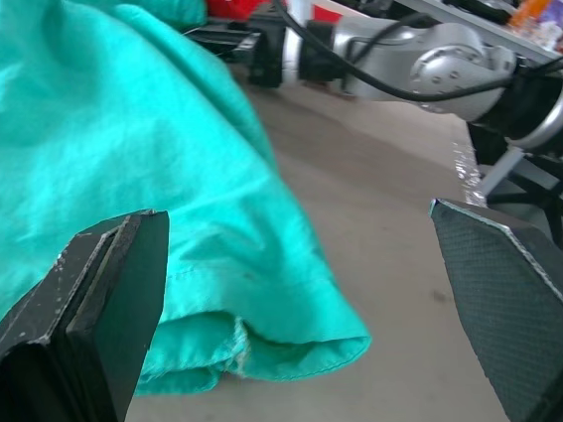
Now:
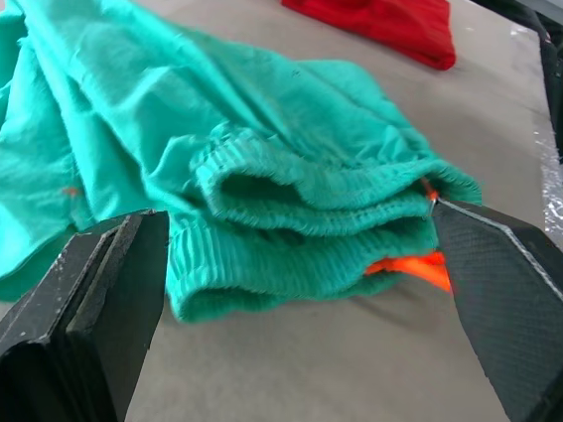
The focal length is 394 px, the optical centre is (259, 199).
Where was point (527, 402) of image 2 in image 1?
on the gripper
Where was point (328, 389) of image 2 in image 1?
out of view
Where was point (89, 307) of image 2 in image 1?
on the gripper
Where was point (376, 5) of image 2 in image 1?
hidden
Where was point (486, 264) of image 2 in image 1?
on the gripper
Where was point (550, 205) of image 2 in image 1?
hidden
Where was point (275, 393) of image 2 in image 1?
out of view
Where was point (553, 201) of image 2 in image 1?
hidden
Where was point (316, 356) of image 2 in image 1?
out of view
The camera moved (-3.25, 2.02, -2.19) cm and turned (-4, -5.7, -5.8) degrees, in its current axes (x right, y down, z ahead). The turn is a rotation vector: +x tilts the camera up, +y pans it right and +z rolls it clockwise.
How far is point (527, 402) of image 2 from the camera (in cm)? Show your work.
Match in image 1: it moves with the camera, so can't triangulate
Depth by eye ≈ 6.3 cm
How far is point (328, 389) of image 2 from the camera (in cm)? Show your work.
Match in image 1: out of view, so can't triangulate
Depth by eye ≈ 14.6 cm
